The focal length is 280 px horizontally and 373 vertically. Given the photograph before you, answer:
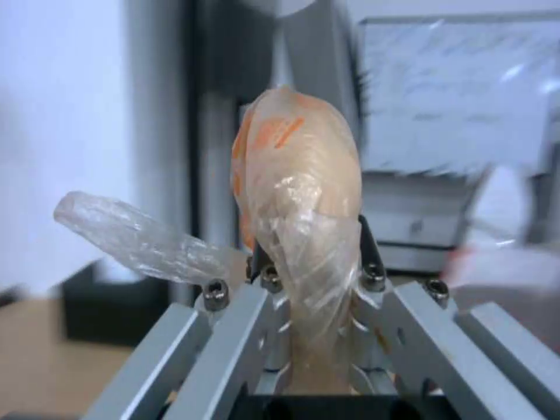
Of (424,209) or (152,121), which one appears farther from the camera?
(424,209)

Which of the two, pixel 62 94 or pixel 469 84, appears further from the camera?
pixel 469 84

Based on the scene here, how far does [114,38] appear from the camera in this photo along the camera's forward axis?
59.7cm

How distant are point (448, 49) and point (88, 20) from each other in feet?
8.303

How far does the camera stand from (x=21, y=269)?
72.3cm

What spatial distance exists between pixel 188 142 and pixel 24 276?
0.493 meters

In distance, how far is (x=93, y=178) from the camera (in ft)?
2.161

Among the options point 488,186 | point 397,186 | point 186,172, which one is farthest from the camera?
point 397,186

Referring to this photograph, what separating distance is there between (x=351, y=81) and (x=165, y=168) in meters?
1.001

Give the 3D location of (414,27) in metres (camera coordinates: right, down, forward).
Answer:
(1.084, -1.084, 2.271)

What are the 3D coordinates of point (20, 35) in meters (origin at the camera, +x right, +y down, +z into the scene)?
(-0.563, -0.278, 0.617)

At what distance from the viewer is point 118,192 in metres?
0.660

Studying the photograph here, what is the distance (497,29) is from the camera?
87.51 inches

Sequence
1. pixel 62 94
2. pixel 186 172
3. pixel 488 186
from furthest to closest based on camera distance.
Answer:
pixel 488 186
pixel 186 172
pixel 62 94

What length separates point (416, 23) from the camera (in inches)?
89.13

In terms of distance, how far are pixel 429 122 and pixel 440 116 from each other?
0.094 meters

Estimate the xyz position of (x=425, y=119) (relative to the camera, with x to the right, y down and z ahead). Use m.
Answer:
(1.250, -0.559, 2.422)

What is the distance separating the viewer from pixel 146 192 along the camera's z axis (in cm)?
69.7

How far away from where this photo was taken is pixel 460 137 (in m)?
2.419

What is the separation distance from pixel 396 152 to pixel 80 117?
2.366m

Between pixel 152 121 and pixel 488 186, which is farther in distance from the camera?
pixel 488 186

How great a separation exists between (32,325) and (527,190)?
275.3 centimetres

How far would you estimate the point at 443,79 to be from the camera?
2.331 metres
